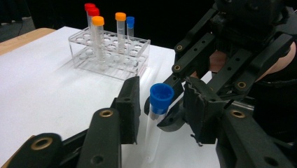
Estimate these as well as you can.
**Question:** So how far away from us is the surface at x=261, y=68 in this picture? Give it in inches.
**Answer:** About 4.3 in.

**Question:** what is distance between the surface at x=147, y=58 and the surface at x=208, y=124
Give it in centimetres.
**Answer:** Straight line: 29.8 cm.

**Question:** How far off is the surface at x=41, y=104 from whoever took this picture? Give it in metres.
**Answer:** It's roughly 0.262 m from the lens.

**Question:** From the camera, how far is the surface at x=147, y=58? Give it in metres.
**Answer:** Approximately 0.359 m.

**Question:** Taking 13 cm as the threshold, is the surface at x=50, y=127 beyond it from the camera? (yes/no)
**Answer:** Yes

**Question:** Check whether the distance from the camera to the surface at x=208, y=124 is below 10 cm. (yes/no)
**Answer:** Yes

